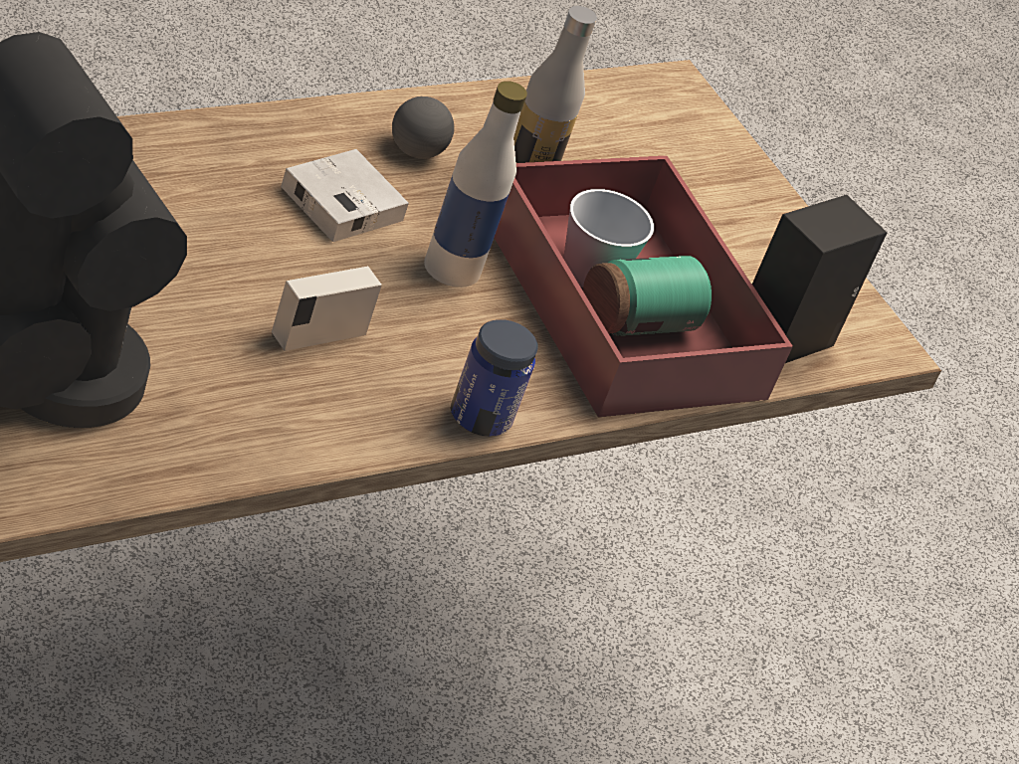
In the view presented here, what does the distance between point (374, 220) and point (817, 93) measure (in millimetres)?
1891

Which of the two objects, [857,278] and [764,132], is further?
[764,132]

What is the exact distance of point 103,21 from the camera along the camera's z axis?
4.088m

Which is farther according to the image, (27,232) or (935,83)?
(935,83)

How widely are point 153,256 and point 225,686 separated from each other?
97.8cm

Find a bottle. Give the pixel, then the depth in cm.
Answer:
(555, 94), 275.9 cm

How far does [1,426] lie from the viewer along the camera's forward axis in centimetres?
240.1

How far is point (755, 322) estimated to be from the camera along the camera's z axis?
107.15 inches

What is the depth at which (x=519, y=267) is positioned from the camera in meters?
2.751

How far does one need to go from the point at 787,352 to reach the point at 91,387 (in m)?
0.709

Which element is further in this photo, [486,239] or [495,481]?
[495,481]

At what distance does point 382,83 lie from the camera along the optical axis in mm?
4167

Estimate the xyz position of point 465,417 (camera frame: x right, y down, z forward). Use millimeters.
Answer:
(-42, 34, 2551)

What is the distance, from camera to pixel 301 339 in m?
2.578

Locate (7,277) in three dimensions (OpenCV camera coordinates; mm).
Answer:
(-432, -90, 2297)

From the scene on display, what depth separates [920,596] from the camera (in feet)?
11.916

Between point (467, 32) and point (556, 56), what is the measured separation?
1605 mm

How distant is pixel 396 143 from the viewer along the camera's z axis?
9.332 feet
